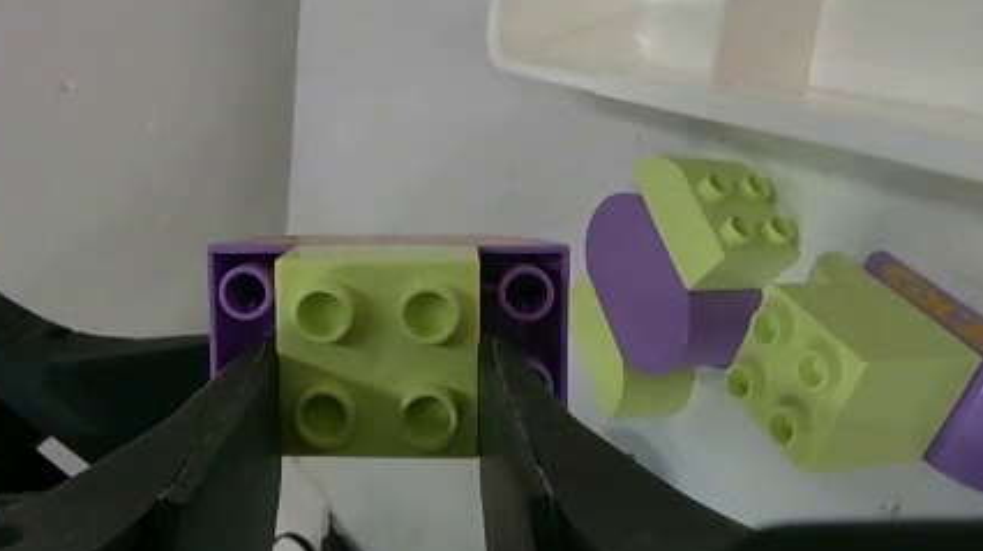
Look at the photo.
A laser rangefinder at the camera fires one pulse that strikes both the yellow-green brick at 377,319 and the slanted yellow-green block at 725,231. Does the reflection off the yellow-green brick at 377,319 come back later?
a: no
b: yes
a
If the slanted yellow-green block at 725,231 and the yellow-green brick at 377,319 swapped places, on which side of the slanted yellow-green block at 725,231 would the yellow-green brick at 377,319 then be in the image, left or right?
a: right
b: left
a
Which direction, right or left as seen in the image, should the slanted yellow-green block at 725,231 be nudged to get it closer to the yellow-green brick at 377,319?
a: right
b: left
b
